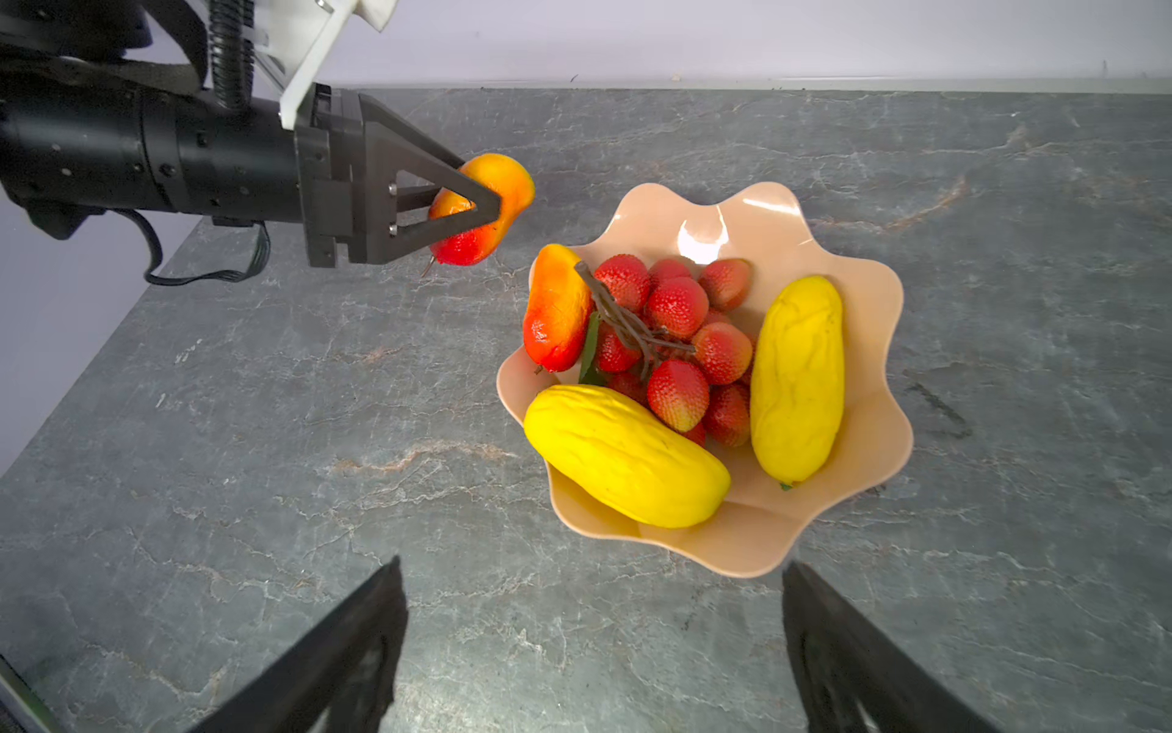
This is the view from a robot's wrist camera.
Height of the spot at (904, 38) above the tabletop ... 2.1 centimetres
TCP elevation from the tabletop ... 20.2 centimetres
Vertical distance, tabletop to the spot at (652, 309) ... 7.9 centimetres
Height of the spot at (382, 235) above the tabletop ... 16.1 centimetres
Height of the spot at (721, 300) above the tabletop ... 4.4 centimetres
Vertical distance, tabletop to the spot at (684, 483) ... 7.9 centimetres
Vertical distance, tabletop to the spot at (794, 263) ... 4.3 centimetres
